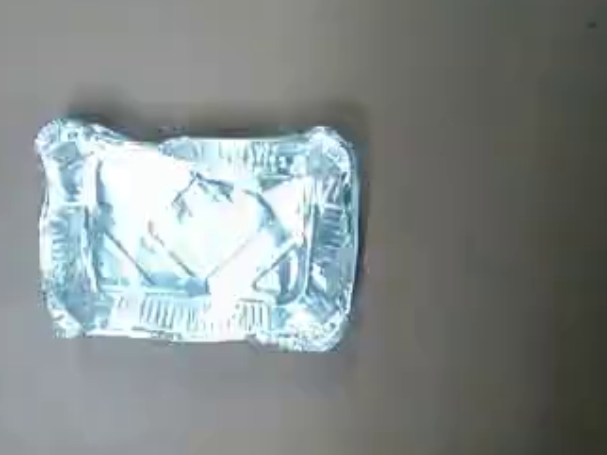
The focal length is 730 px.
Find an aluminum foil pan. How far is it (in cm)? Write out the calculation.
Pixel: (183, 240)
Endpoints: (39, 230), (358, 240)
Size in pixels = √((358 - 39)² + (240 - 230)²) = 319 px
Physical size ≈ 23.2 cm
Depth = focal length × physical size / size in pixels = 730 × 23.2 / 319 = 53.1 cm
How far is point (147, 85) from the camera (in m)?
0.55
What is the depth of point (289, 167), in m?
0.52
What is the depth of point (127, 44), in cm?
53.9
